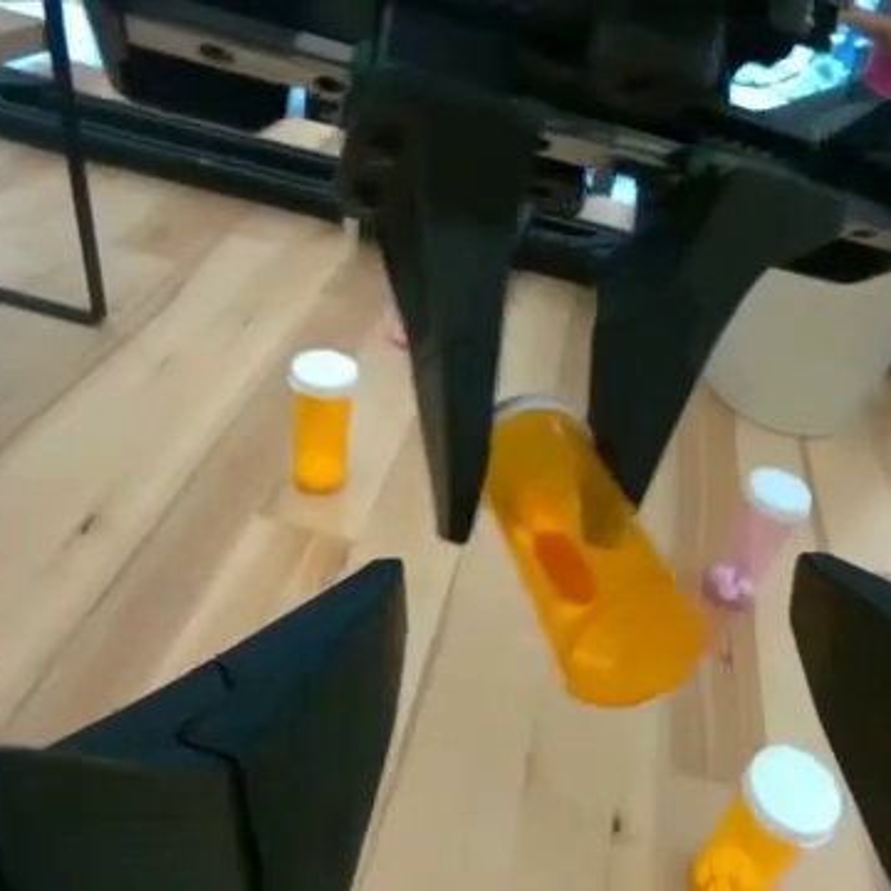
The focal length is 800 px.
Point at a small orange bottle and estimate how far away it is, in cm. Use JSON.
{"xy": [619, 619], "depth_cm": 12.8}
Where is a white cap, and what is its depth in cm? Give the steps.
Location: (790, 783)
Endpoints: (747, 775), (840, 815)
Apparent span = √((840 - 747)² + (815 - 775)²) = 101 px
Real span ≈ 2.7 cm
Distance from the camera = focal length × real span / apparent span = 800 × 2.7 / 101 = 21.4 cm
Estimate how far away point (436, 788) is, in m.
0.27
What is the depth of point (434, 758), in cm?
27.3
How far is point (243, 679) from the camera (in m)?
0.07
